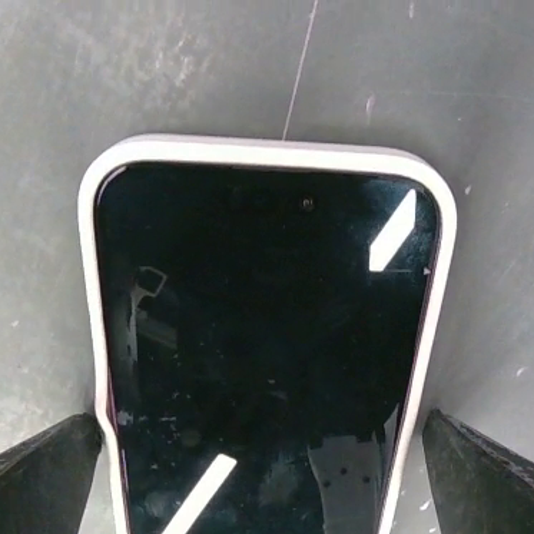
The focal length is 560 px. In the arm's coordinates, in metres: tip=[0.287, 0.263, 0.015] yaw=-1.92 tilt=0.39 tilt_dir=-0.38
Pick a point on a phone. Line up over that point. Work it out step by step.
Phone: at (267, 275)
Going straight down, the gripper lands at: (260, 424)
Error right in the picture: about 0.002 m
Error up in the picture: about 0.045 m
Picture right, in the arm's axes = (cos(yaw), sin(yaw)) = (cos(-1.92), sin(-1.92)) = (-0.342, -0.940)
Picture up, in the arm's axes = (-sin(yaw), cos(yaw)) = (0.940, -0.342)
Move = error right * picture right + error up * picture up = 0.002 * (-0.342, -0.940) + 0.045 * (0.940, -0.342) = (0.042, -0.017) m
New position = tip + move = (0.287, 0.263) + (0.042, -0.017) = (0.329, 0.246) m
Length of the move = sqrt(0.042^2 + (-0.017)^2) = 0.045 m
Already lined up (within 0.02 m)? 0.045 >= 0.02, so no
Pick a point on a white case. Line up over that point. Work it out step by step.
White case: at (142, 149)
Going straight down, the gripper lands at: (260, 424)
Error right in the picture: about -0.023 m
Error up in the picture: about 0.071 m
Picture right, in the arm's axes = (cos(yaw), sin(yaw)) = (cos(-1.92), sin(-1.92)) = (-0.342, -0.940)
Picture up, in the arm's axes = (-sin(yaw), cos(yaw)) = (0.940, -0.342)
Move = error right * picture right + error up * picture up = -0.023 * (-0.342, -0.940) + 0.071 * (0.940, -0.342) = (0.075, -0.003) m
New position = tip + move = (0.287, 0.263) + (0.075, -0.003) = (0.362, 0.260) m
Length of the move = sqrt(0.075^2 + (-0.003)^2) = 0.075 m
Already lined up (within 0.02 m)? 0.075 >= 0.02, so no
